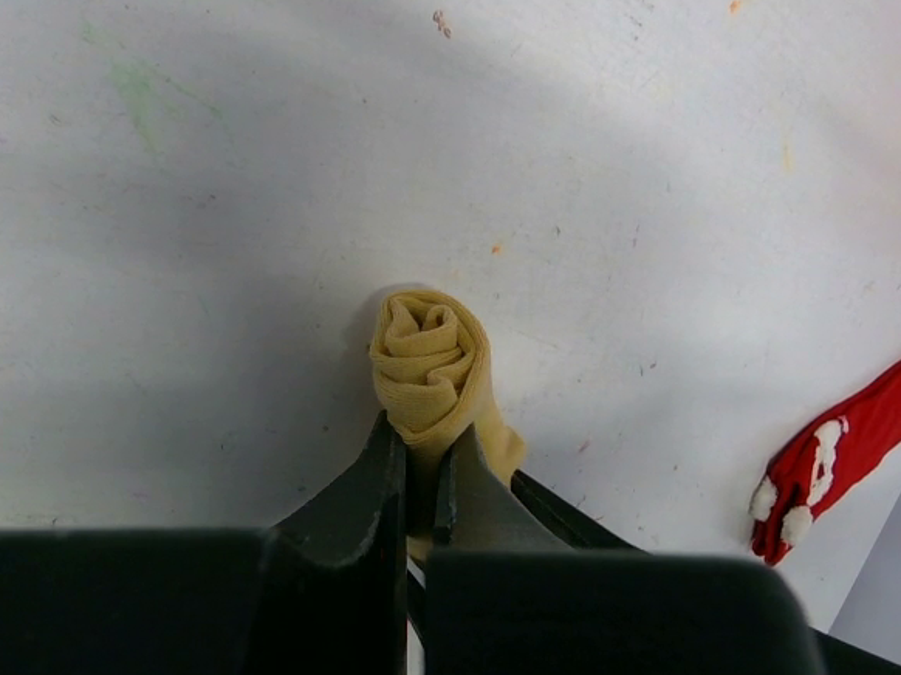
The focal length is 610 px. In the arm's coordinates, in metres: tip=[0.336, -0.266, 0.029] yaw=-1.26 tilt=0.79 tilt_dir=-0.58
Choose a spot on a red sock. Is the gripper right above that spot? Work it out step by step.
Red sock: at (830, 455)
Spot straight below the gripper: (396, 400)
Offset right in the picture ≈ 0.284 m
Offset up in the picture ≈ -0.120 m
Picture right, in the arm's axes = (cos(yaw), sin(yaw)) = (cos(-1.26), sin(-1.26)) = (0.306, -0.952)
Picture up, in the arm's axes = (-sin(yaw), cos(yaw)) = (0.952, 0.306)
Move = offset right · picture right + offset up · picture up = 0.284 · (0.306, -0.952) + (-0.120) · (0.952, 0.306) = (-0.027, -0.307) m
New position = tip + move = (0.336, -0.266) + (-0.027, -0.307) = (0.309, -0.573) m
Length of the move = √((-0.027)² + (-0.307)²) = 0.308 m
Lined up (within 0.02 m)? 0.308 ≥ 0.02, so no
